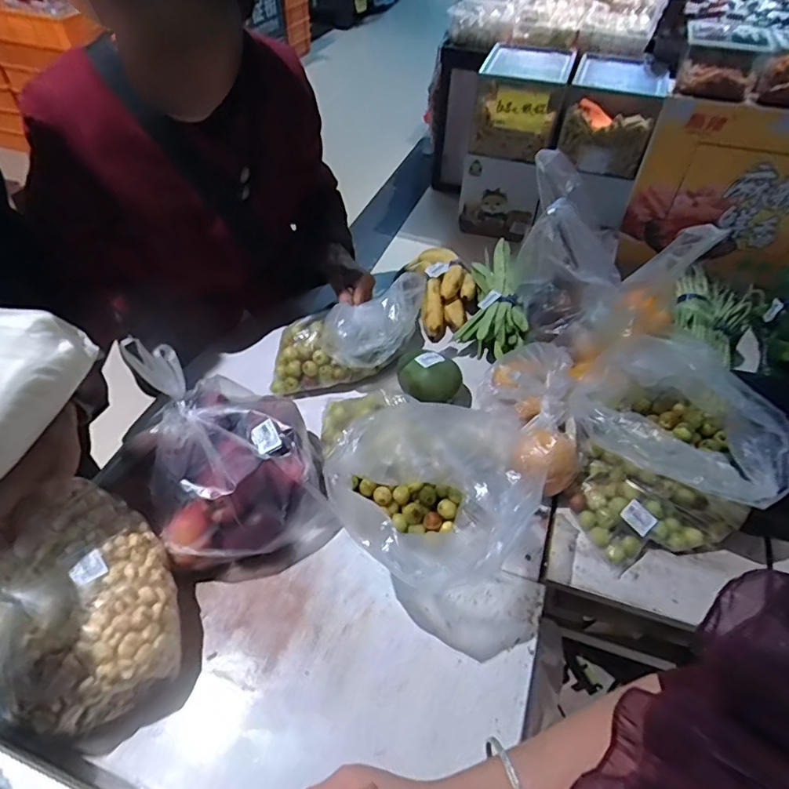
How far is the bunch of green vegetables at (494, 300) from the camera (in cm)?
90.1
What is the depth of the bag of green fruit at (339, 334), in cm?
80.9
